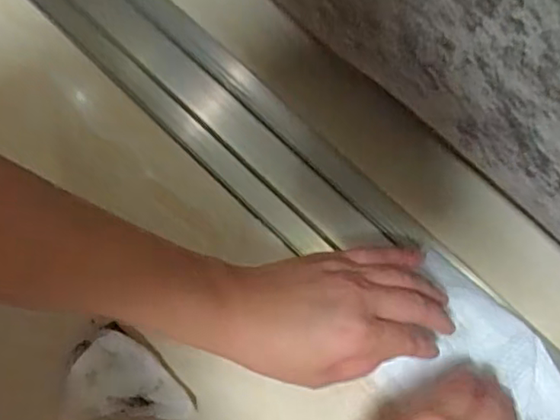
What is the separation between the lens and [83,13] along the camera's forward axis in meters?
0.48

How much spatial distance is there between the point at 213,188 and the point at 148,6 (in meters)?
0.16

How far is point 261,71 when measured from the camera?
0.48m

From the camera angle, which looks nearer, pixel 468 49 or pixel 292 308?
pixel 468 49

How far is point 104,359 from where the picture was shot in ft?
1.27

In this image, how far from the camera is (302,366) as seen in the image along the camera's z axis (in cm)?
30.6

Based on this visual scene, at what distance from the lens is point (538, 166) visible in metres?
0.28

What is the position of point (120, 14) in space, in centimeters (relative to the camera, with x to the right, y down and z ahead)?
(-12.2, -15.1, 47.6)

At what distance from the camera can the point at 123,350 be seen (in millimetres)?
390

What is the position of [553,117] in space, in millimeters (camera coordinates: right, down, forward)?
(116, -39, 245)

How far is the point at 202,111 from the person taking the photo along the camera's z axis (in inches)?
17.72

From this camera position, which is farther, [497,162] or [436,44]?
[497,162]

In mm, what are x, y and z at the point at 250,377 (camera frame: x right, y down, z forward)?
(-20, 116, 407)

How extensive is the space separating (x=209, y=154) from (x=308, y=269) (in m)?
0.16

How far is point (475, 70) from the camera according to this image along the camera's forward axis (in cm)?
26.4

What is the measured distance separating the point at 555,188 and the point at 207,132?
0.833ft

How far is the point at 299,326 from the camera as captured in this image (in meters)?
0.30

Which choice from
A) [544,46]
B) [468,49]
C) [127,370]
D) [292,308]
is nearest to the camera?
[544,46]

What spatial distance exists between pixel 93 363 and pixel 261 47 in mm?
262

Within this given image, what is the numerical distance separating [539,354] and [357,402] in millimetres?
127

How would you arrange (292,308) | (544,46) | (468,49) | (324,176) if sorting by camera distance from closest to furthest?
(544,46) < (468,49) < (292,308) < (324,176)

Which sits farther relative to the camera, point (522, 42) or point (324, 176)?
point (324, 176)

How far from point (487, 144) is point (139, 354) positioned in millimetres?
253
